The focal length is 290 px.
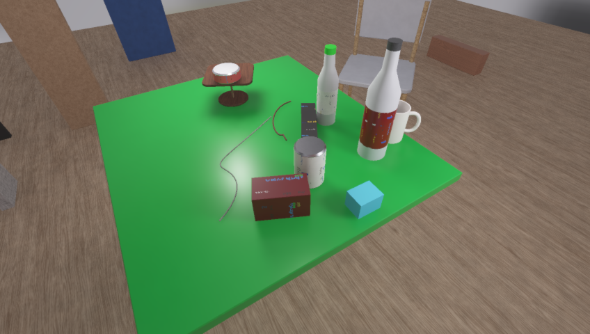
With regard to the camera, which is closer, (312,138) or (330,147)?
(312,138)

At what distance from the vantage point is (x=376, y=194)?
632 mm

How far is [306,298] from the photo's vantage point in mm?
1269

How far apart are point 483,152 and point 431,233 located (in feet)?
2.796

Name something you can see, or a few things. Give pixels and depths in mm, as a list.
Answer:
- can (226, 73): 875 mm
- bottle (380, 106): 665 mm
- box (280, 197): 595 mm

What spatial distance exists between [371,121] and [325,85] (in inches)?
7.27

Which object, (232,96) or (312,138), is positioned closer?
(312,138)

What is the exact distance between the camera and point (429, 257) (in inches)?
55.30

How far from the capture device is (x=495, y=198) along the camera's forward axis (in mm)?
1662

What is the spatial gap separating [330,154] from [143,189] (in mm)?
488

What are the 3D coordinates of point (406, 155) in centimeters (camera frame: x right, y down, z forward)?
(30.5, -3.1, 79.1)

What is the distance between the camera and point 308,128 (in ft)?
2.705

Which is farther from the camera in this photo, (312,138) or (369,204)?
(312,138)

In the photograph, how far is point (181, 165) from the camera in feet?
2.545

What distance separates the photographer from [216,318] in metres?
0.498

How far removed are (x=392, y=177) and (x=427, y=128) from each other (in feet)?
5.378

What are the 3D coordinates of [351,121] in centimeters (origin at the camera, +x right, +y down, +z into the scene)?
(17.8, -14.3, 91.2)

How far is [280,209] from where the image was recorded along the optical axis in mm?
620
